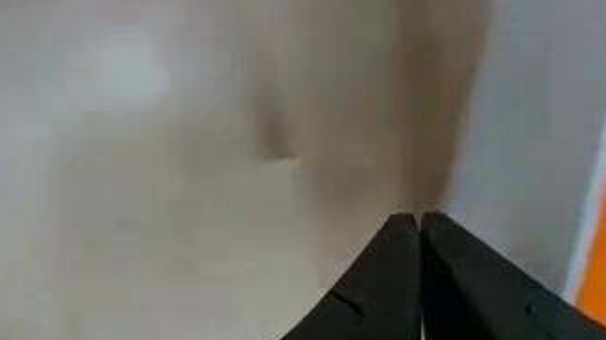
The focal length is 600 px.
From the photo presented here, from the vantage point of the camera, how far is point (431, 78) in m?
0.156

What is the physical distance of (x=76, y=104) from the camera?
0.507ft

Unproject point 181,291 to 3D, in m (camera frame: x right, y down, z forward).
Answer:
(-0.031, 0.032, 0.163)

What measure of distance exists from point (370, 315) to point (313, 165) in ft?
0.302

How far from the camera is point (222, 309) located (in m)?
0.164

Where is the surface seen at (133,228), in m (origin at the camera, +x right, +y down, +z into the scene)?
(-0.043, 0.015, 0.160)

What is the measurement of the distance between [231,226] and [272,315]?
0.027 meters

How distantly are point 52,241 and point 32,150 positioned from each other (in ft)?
0.077

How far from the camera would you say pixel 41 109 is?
0.155m

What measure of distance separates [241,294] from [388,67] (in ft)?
0.235

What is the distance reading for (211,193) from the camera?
0.159 metres

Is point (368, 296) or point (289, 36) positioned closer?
point (368, 296)

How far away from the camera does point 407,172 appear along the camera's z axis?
0.524 ft

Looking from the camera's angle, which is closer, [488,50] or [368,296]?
[368,296]

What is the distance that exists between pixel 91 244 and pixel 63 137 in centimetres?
2.8

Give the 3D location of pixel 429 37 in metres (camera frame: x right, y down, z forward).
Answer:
(0.033, -0.035, 0.154)

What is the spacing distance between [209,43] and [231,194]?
0.039 meters

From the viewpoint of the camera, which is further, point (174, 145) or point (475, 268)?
point (174, 145)

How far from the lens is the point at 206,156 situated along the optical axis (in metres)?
0.158

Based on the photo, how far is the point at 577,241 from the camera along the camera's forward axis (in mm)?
95

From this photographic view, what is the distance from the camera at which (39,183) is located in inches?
6.21
